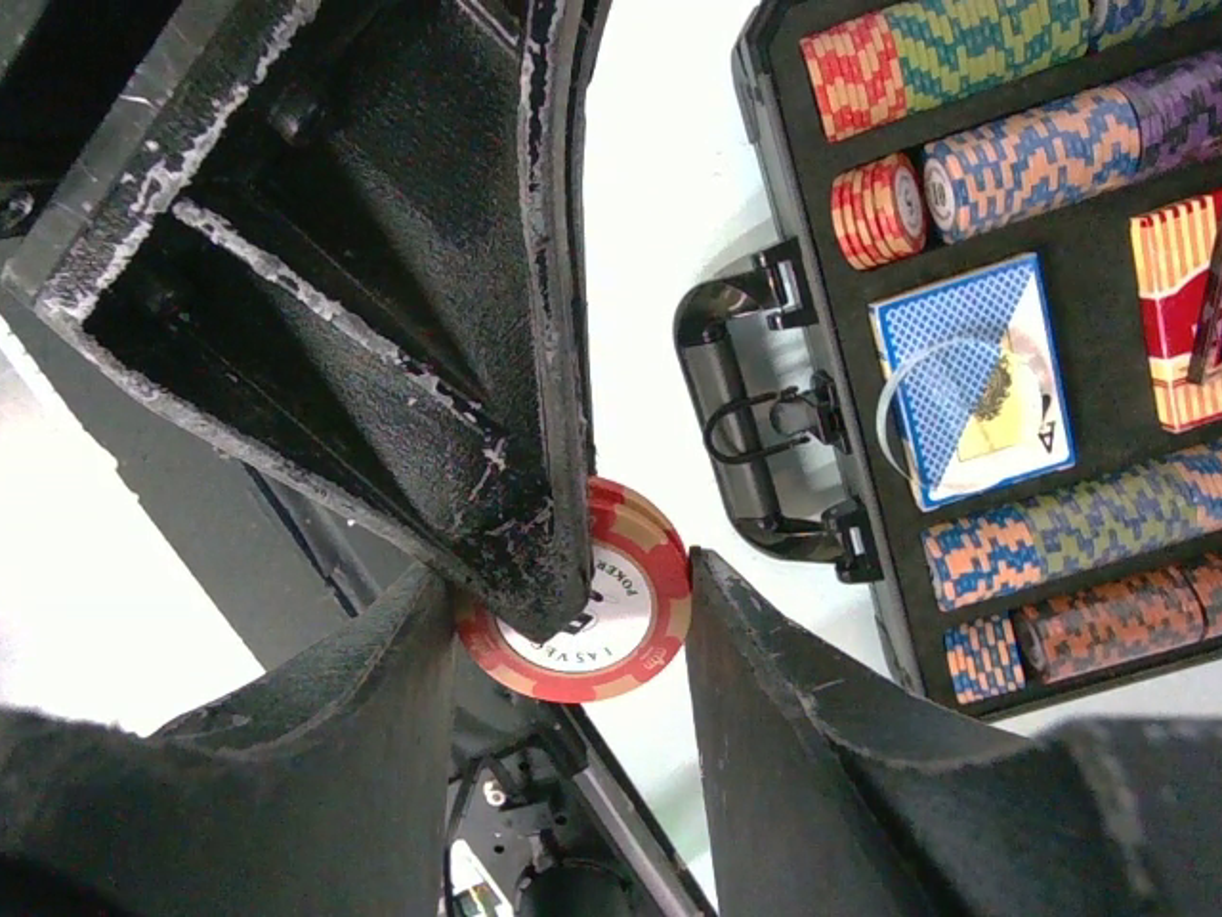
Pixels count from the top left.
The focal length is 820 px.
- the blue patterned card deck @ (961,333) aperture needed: 0.068 m.
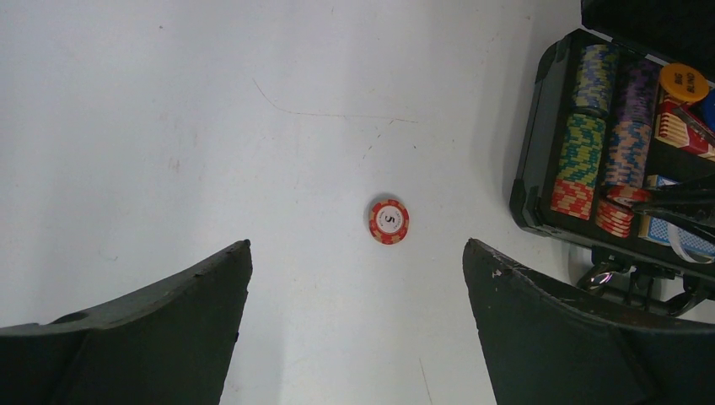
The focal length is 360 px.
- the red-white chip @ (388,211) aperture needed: 0.039 m.
